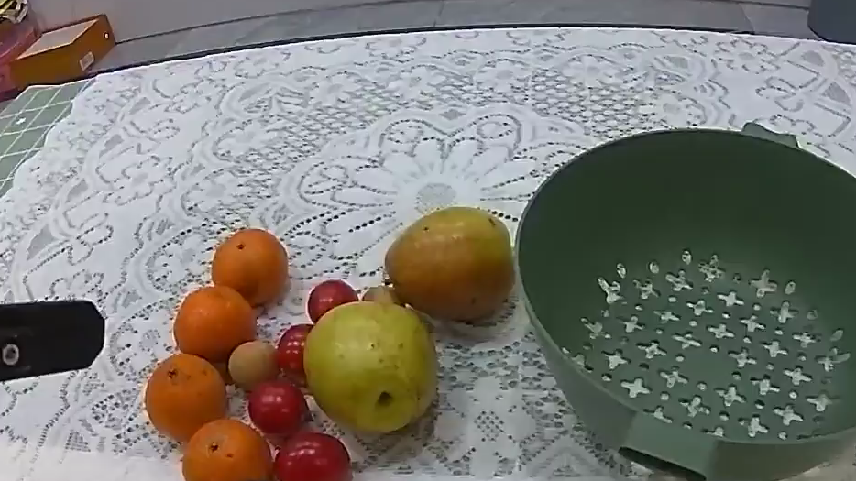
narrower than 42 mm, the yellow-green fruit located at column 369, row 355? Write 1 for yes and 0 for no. 0
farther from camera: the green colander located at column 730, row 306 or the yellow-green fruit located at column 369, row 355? The green colander
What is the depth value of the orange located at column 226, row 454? ~292 mm
